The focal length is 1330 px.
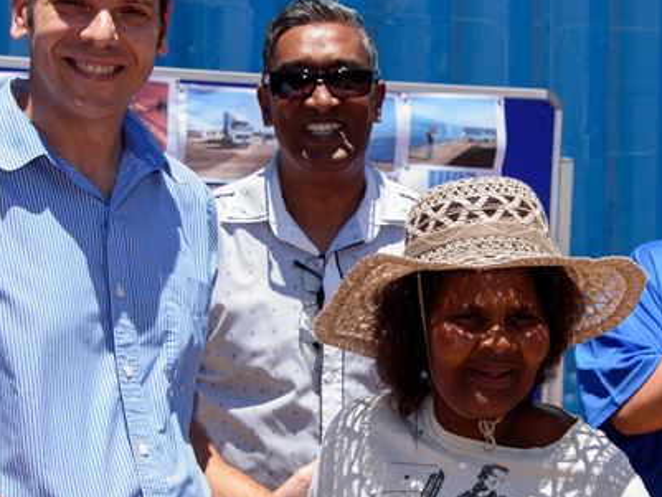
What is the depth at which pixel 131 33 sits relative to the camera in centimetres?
197

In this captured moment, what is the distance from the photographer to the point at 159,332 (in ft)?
6.56

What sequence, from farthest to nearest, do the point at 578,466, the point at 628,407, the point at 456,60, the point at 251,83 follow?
1. the point at 456,60
2. the point at 251,83
3. the point at 628,407
4. the point at 578,466

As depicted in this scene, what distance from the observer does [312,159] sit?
8.47 feet

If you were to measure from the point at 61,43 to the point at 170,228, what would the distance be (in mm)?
350

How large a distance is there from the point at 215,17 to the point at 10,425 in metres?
1.90

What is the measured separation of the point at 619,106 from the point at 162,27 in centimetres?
233

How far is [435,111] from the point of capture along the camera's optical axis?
3.41 metres

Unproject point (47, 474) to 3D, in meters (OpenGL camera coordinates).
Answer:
(-0.39, -0.31, -1.81)

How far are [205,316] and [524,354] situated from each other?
0.56m

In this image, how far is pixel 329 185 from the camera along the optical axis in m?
2.60

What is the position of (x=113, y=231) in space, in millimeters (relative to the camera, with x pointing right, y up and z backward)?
(-324, 25, -1977)

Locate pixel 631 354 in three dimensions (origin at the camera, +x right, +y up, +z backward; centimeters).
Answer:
(59, -21, -262)

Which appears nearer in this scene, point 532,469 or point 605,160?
point 532,469

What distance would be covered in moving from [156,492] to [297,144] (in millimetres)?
910

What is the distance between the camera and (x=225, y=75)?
3196 mm

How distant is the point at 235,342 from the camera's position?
2.47m

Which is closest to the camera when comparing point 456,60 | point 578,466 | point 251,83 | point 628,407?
point 578,466

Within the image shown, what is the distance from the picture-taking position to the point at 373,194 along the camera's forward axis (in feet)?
8.67

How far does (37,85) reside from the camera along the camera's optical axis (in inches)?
78.1

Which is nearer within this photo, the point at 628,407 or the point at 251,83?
the point at 628,407

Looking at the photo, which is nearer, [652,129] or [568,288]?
[568,288]

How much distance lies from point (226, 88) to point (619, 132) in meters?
1.46
